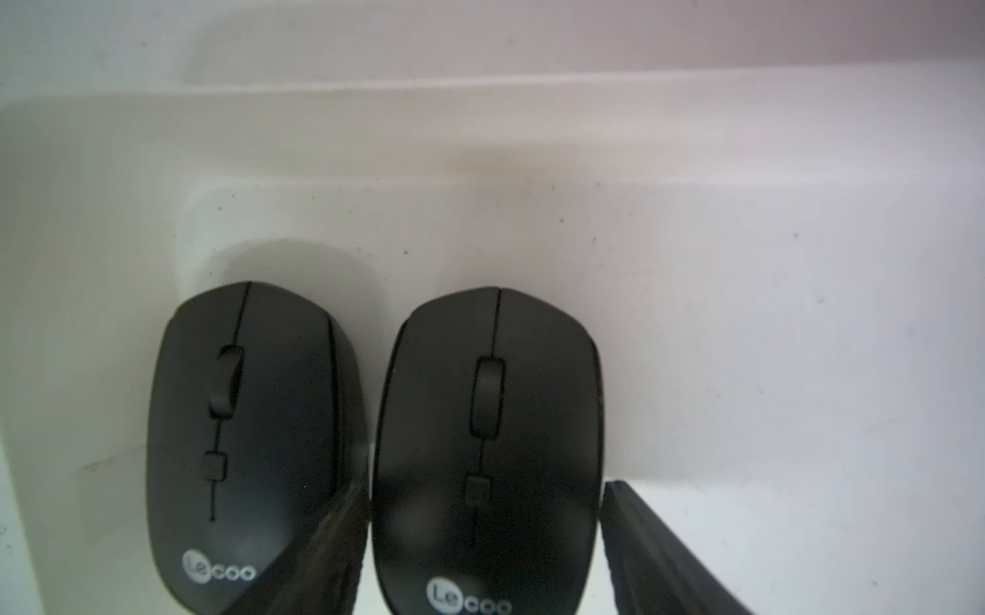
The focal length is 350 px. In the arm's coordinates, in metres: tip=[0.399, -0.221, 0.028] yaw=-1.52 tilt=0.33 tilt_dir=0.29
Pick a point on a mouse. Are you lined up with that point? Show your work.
Mouse: pixel (487, 441)
Going straight down, the gripper lands at: (487, 498)
Offset right in the image ≈ 0.001 m
Offset up in the image ≈ 0.022 m
Image right, in the arm's axes = (cos(yaw), sin(yaw)) = (cos(-1.52), sin(-1.52)) = (0.051, -0.999)
Image up, in the arm's axes = (-sin(yaw), cos(yaw)) = (0.999, 0.051)
Move = offset right · image right + offset up · image up = 0.001 · (0.051, -0.999) + 0.022 · (0.999, 0.051) = (0.022, 0.000) m
New position = tip + move = (0.399, -0.221) + (0.022, 0.000) = (0.421, -0.221) m
Length of the move = √(0.022² + 0.000²) = 0.022 m
Lined up (within 0.02 m)? 0.022 ≥ 0.02, so no
